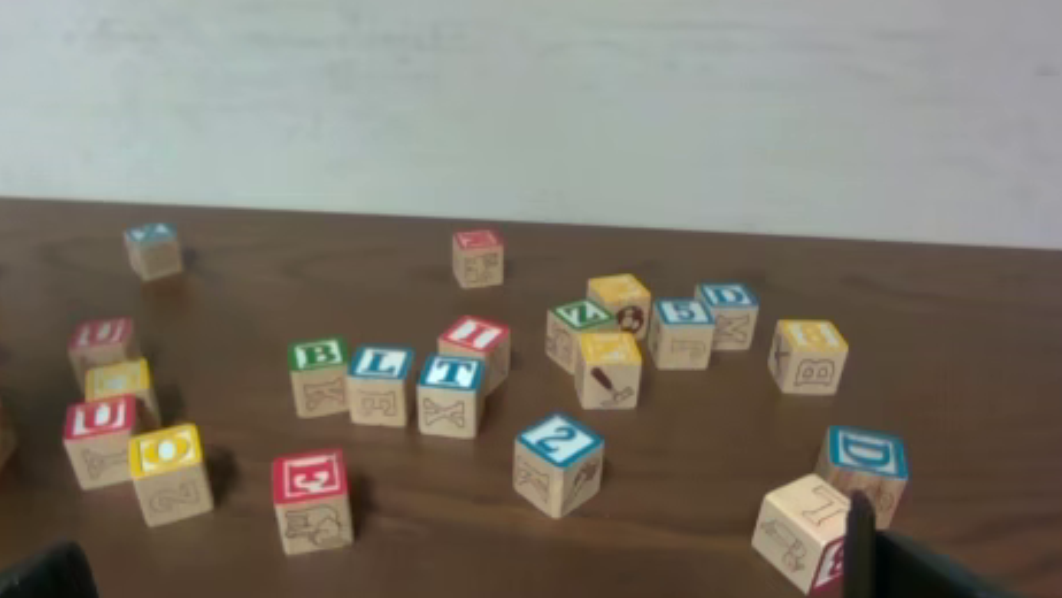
> If this photo were flipped vertically, top to bottom, would the block at (311, 477) be on the left or right side of the yellow-faced cube at (805, 355)?
left
> A card covers exactly one half of the image, right or left. Which half must it be if the yellow-faced cube at (805, 355) is hidden?
right
